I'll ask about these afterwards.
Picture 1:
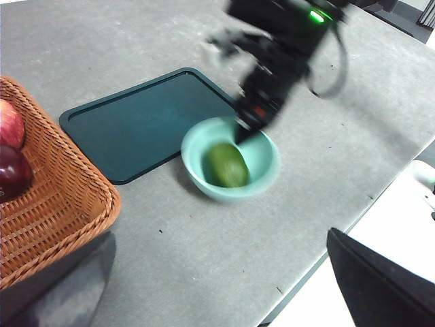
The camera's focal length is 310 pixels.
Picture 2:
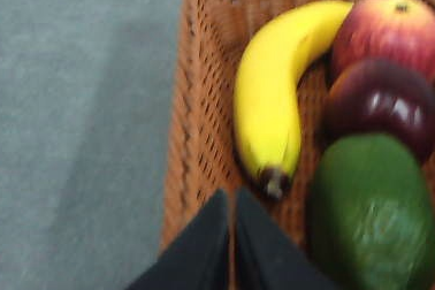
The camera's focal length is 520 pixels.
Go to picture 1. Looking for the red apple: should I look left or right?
left

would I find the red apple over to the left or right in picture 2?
right

